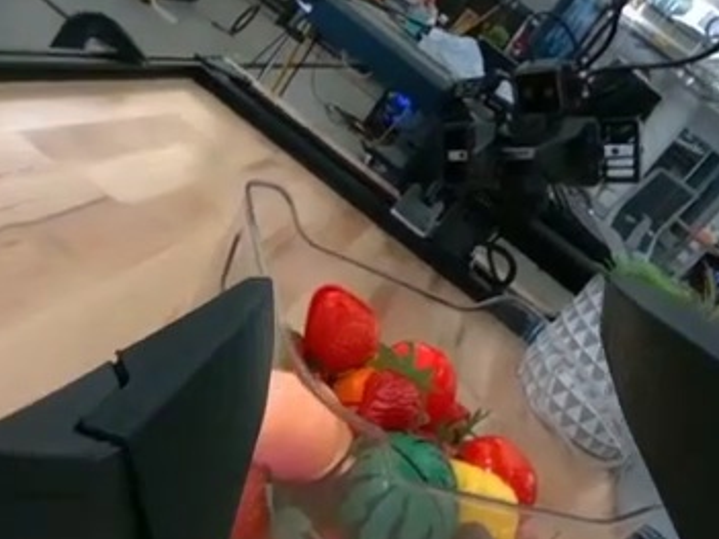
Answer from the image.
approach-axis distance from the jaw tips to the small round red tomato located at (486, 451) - 7 inches
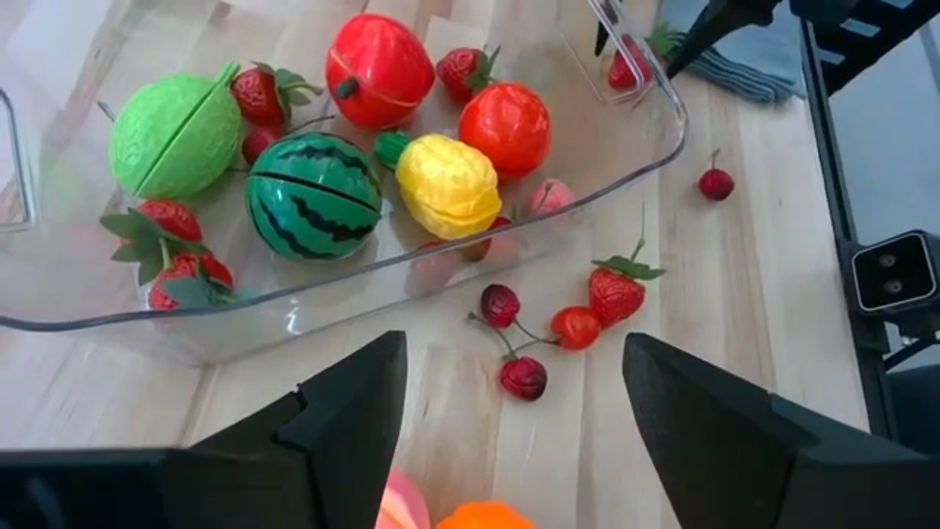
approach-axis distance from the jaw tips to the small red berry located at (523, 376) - 4 inches
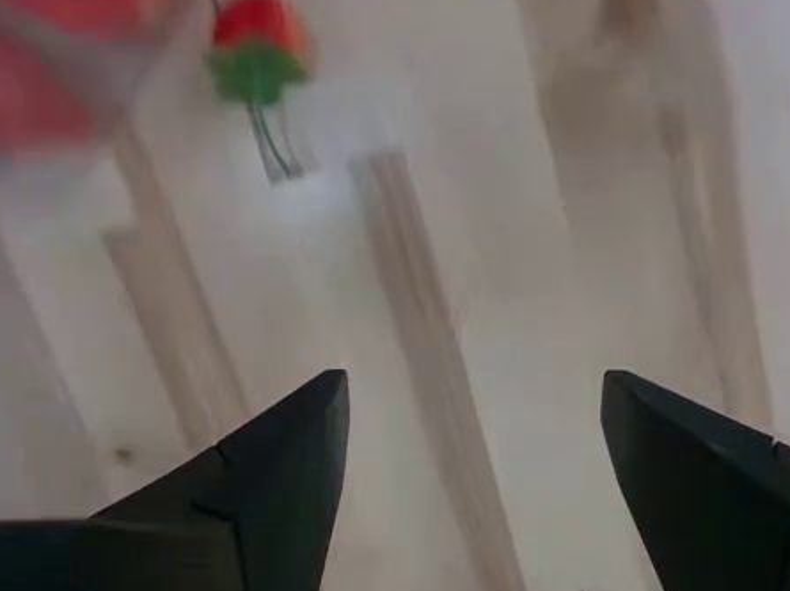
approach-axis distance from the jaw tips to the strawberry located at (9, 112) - 3 inches
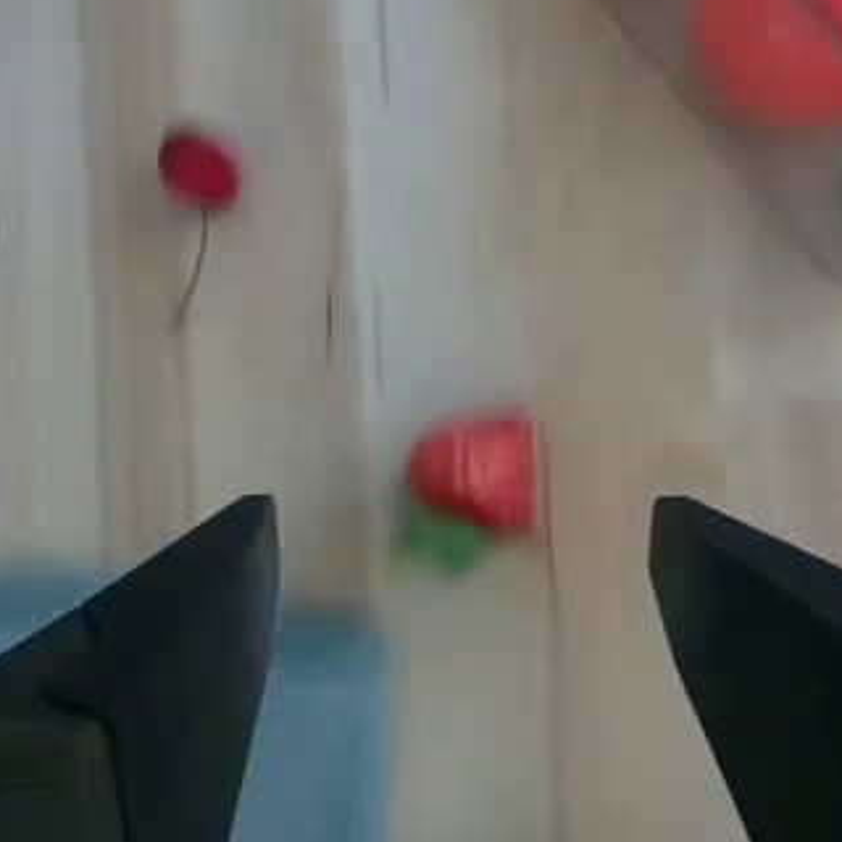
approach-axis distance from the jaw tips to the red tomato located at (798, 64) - 4 inches
